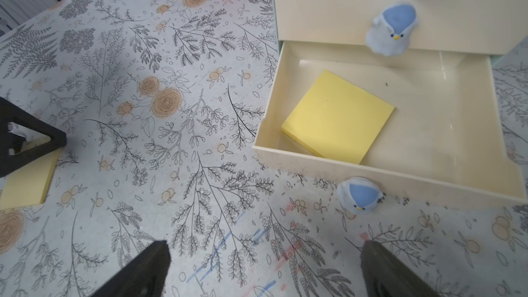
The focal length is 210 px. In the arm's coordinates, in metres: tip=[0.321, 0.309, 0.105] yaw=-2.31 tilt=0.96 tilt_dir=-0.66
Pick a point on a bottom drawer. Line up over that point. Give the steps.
Bottom drawer: at (435, 158)
Spot straight below the gripper: (278, 253)
Error right in the image ≈ 0.141 m
Error up in the image ≈ 0.070 m
Image right, in the arm's axes = (cos(yaw), sin(yaw)) = (cos(-2.31), sin(-2.31)) = (-0.674, -0.739)
Image up, in the arm's axes = (-sin(yaw), cos(yaw)) = (0.739, -0.674)
Move = error right × image right + error up × image up = 0.141 × (-0.674, -0.739) + 0.070 × (0.739, -0.674) = (-0.043, -0.151) m
New position = tip + move = (0.321, 0.309) + (-0.043, -0.151) = (0.278, 0.158) m
Length of the move = √((-0.043)² + (-0.151)²) = 0.157 m
Lined up before the move (within 0.02 m)? 0.157 ≥ 0.02, so no
